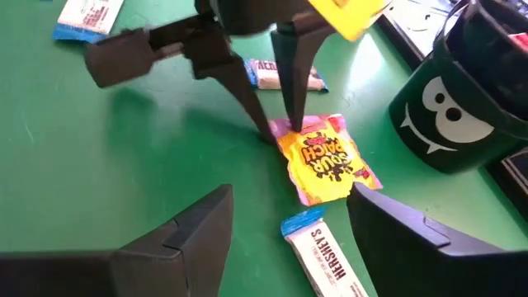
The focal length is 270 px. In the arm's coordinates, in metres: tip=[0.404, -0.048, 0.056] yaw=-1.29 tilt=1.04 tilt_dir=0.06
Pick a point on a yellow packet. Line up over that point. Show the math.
Yellow packet: at (327, 166)
Going straight down, the gripper lands at: (248, 239)
Offset right in the image ~ 0.052 m
Offset up in the image ~ 0.056 m
Image right, in the arm's axes = (cos(yaw), sin(yaw)) = (cos(-1.29), sin(-1.29)) = (0.277, -0.961)
Image up, in the arm's axes = (-sin(yaw), cos(yaw)) = (0.961, 0.277)
Move = offset right * image right + offset up * image up = 0.052 * (0.277, -0.961) + 0.056 * (0.961, 0.277) = (0.068, -0.034) m
Goal = tip + move = (0.404, -0.048) + (0.068, -0.034) = (0.472, -0.082) m
Length of the move = sqrt(0.068**2 + (-0.034)**2) = 0.076 m
Lined up before the move (within 0.02 m)? 0.076 >= 0.02, so no
